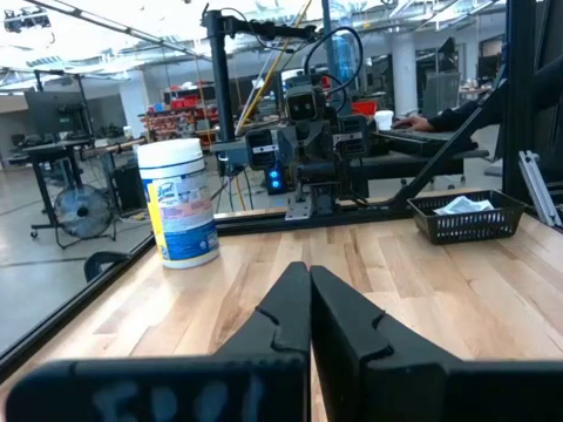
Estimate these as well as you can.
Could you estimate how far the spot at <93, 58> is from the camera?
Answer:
381.2 cm
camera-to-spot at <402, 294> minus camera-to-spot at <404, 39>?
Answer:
-306.3 cm
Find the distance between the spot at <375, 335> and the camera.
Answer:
6.6 cm
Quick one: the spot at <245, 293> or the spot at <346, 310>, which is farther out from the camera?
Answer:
the spot at <245, 293>
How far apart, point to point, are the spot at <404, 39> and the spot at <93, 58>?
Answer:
304.3 cm
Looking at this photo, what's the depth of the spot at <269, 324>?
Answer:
7.0 cm
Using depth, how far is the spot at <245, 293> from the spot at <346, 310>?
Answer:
38.9 cm
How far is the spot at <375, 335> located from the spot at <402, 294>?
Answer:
35.7 cm
